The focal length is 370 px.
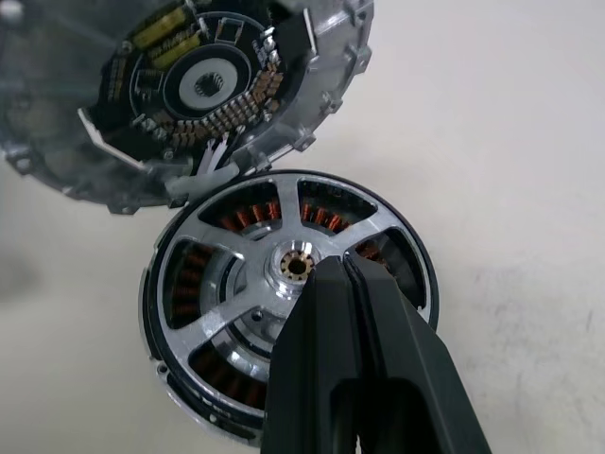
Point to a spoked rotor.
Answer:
(236, 284)

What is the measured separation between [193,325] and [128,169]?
0.152ft

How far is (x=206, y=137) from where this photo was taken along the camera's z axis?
0.350 ft

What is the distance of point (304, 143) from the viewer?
12.4 centimetres

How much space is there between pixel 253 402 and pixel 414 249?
68 mm

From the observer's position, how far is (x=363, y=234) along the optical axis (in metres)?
0.115

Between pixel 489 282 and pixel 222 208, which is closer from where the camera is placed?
pixel 222 208

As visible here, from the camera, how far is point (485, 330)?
148 millimetres

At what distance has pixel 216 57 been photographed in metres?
0.091

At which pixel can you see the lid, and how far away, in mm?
[189, 85], 94 mm

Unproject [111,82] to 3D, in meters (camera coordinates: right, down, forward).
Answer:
(-0.041, -0.032, 0.081)

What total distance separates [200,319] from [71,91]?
0.065 meters

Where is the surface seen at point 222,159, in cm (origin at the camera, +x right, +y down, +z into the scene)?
(-2.3, -2.1, 11.4)

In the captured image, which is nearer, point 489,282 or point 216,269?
point 216,269

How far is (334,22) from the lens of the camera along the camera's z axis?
91 mm

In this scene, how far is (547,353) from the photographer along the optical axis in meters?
0.145

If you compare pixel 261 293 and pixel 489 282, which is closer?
pixel 261 293

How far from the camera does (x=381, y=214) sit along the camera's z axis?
4.92 inches

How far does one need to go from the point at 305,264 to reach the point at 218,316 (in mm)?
30
